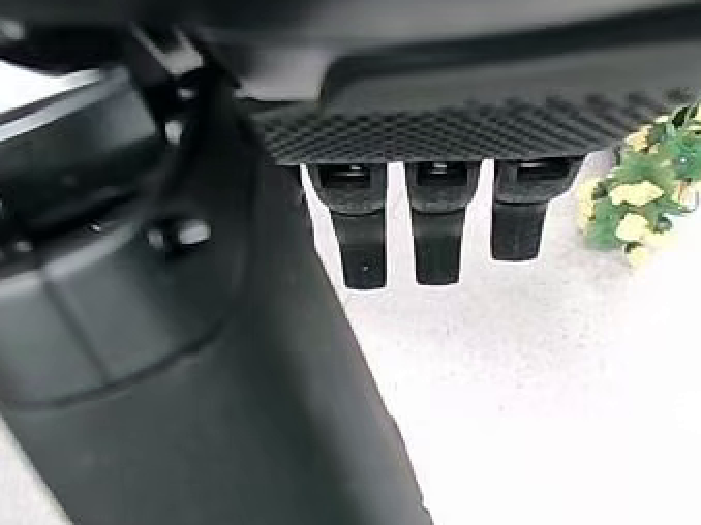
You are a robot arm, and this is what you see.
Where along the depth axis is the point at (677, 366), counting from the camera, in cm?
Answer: 52.0 centimeters
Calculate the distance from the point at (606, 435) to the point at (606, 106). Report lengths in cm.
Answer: 50.9 centimeters
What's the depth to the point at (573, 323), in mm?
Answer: 557 millimeters
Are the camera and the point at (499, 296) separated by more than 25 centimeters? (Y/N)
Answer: Y
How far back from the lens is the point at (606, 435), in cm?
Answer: 51.9 centimeters
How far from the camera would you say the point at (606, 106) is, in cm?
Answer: 7.8 centimeters
